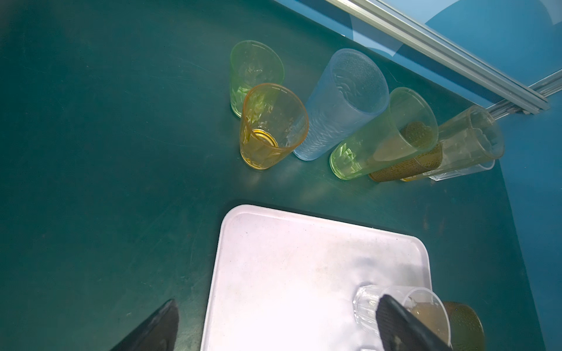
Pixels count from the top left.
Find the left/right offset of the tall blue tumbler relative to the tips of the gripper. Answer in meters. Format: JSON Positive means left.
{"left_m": -0.082}

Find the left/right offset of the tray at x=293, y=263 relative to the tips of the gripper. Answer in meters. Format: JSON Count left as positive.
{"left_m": -0.028}

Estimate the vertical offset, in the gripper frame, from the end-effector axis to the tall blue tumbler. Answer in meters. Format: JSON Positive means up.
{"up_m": 0.062}

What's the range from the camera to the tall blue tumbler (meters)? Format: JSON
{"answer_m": 0.221}

